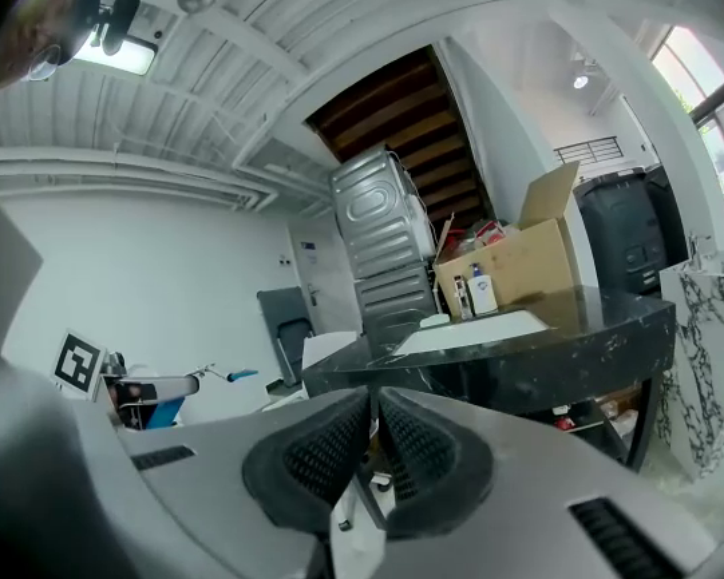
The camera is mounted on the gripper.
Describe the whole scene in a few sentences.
A gripper with dark, textured fingers points toward a black table holding an open cardboard box, a white bottle and a flat white sheet-like item. Behind the table are stacked grey metal-looking panels or appliances and the underside of a brown staircase. White walls, exposed ceiling pipes, a door and a bright window at the right surround the space.
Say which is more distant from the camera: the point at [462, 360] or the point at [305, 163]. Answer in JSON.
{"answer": "point at [305, 163]"}
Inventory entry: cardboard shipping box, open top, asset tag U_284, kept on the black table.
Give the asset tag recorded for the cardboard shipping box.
The asset tag is U_284.
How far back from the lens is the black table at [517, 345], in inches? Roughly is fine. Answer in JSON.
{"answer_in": 14}
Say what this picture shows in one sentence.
A wide-angle view past two dark gripper fingers shows a glossy black table with an open cardboard box on it, in a white-walled room.
